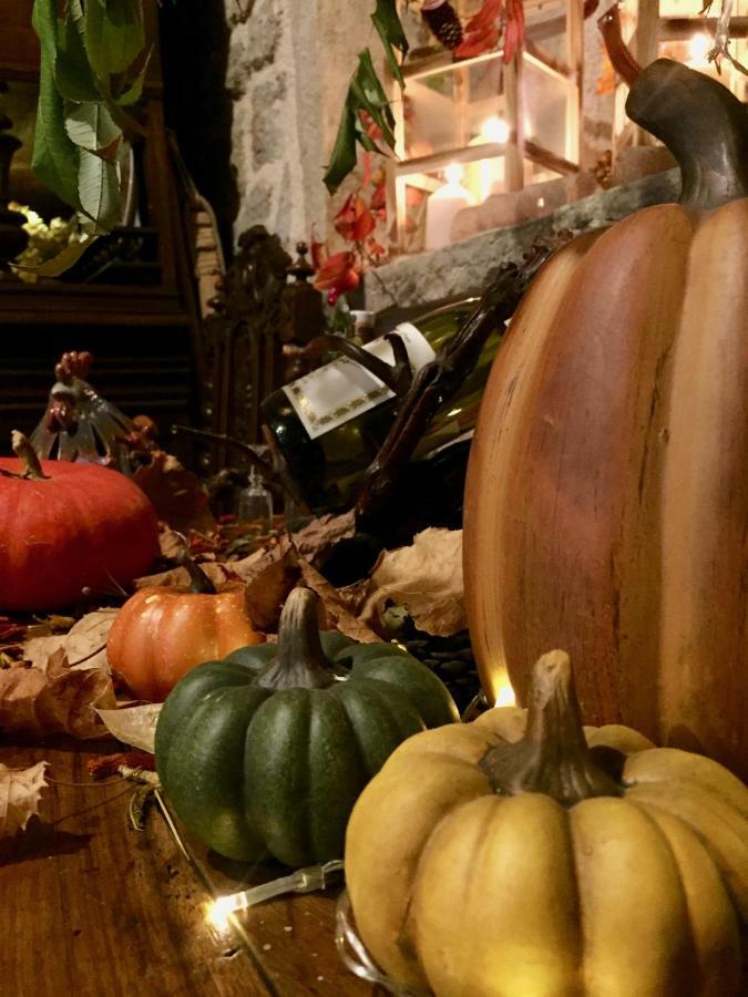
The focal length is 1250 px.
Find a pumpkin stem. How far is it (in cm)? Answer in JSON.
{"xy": [550, 743], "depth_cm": 38.7}
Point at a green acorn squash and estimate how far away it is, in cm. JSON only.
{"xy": [289, 737], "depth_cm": 44.4}
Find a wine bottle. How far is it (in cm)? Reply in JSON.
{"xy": [364, 409], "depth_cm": 70.4}
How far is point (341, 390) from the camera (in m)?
0.702
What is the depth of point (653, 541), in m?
0.439
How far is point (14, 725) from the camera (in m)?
0.553
